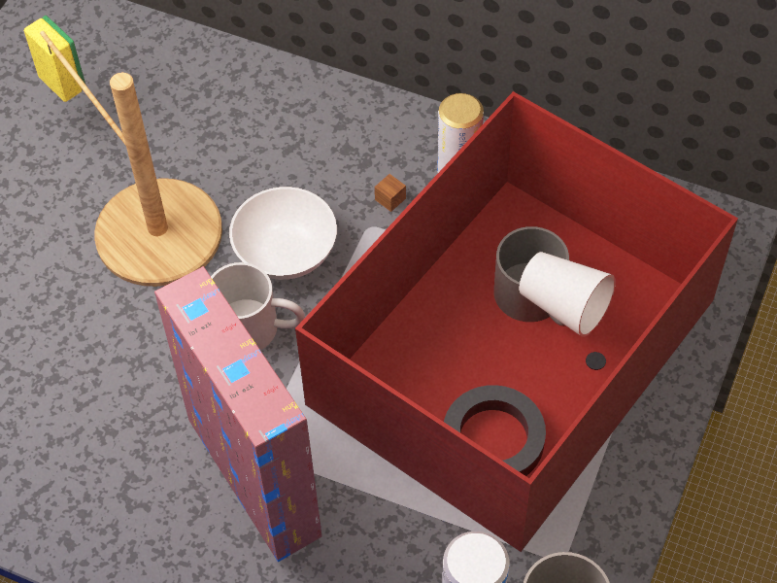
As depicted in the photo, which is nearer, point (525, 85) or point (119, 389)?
point (119, 389)

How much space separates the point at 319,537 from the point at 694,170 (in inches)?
30.26

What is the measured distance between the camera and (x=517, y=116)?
5.988 feet

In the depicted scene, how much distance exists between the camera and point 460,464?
1.613m

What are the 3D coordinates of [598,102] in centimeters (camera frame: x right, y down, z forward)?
(27.9, -25.1, 206.7)

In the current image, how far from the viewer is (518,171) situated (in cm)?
190.8

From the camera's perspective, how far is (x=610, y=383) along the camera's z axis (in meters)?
1.599

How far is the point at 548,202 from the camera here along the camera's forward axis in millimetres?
1915

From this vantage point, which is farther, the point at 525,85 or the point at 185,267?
the point at 525,85

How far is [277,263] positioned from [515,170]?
0.314 metres

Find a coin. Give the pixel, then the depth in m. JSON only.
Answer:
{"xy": [595, 360], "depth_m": 1.799}

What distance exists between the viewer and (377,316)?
5.936 ft

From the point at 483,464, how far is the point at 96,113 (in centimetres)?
76.4

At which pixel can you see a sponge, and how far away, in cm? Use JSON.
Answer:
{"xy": [51, 62], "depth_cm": 182.8}

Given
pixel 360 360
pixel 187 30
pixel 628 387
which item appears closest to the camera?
pixel 628 387

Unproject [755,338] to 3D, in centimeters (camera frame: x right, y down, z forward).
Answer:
(62.4, 8.0, 264.6)

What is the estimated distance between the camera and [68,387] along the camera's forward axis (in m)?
1.799

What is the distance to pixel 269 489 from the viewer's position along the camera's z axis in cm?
153.0

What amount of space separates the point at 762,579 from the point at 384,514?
940mm
